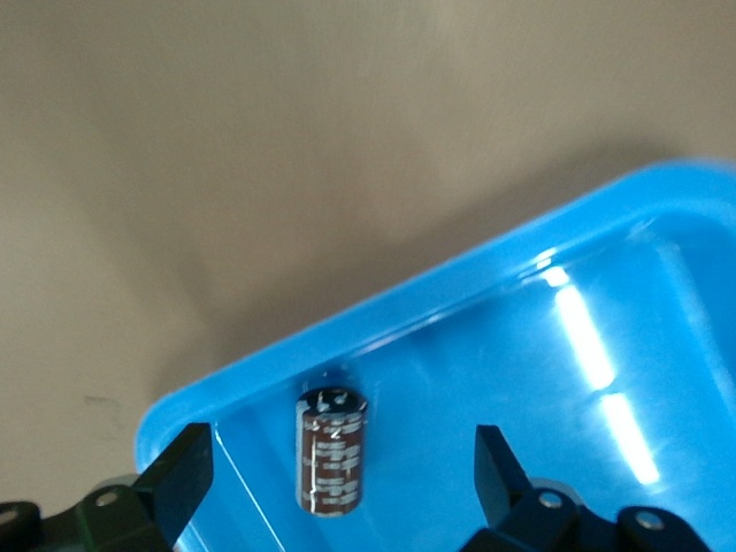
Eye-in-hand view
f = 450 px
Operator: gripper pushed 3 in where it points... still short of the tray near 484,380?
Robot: no
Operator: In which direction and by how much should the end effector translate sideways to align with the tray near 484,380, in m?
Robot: It's 0.059 m right.
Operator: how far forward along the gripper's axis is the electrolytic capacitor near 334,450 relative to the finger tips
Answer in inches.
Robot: Approx. 0.7 in.
